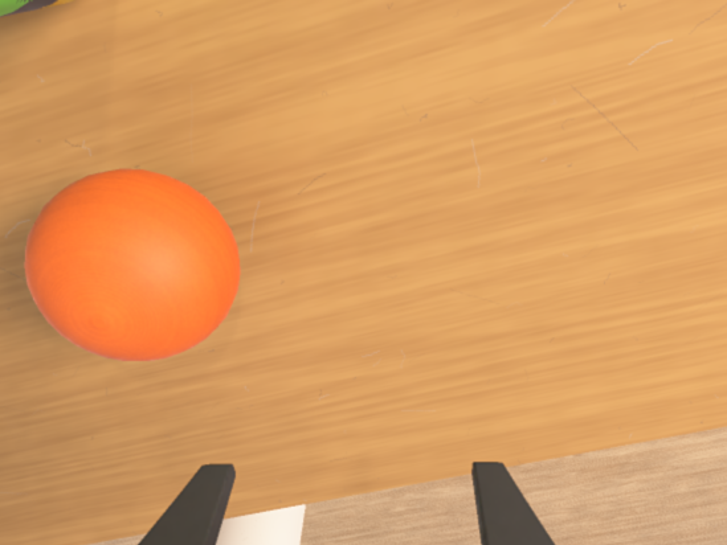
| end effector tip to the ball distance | 77 mm. |
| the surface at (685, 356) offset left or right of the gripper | 133 mm to the right. |
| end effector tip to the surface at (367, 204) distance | 98 mm. |
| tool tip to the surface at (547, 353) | 131 mm. |
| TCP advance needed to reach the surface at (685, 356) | 98 mm. |
